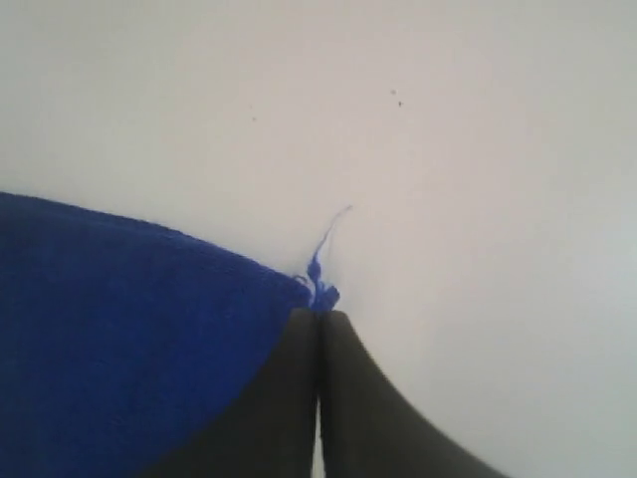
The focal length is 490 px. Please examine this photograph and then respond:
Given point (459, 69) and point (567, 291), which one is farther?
point (459, 69)

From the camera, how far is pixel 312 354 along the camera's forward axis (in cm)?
9.3

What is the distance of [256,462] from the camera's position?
0.060 metres

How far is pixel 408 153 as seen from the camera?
0.197 metres

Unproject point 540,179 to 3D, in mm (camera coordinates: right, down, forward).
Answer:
(84, -14, 186)

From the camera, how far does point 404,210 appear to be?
18.9 centimetres

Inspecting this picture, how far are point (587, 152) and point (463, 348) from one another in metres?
0.089

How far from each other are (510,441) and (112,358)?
0.138 m

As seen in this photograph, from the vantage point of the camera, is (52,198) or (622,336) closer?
(622,336)

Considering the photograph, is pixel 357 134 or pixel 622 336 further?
pixel 357 134

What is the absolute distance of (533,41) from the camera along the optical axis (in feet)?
0.683

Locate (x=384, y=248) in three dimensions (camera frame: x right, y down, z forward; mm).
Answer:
(25, 12, 184)

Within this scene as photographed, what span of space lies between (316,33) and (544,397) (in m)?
0.173

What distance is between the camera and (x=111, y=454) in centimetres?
16.7

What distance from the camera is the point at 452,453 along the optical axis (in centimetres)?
6.4

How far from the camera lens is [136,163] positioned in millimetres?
212

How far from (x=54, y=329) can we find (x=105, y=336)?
0.82 inches

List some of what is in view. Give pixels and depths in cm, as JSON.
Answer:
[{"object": "blue towel", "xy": [120, 330], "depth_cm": 18.2}]
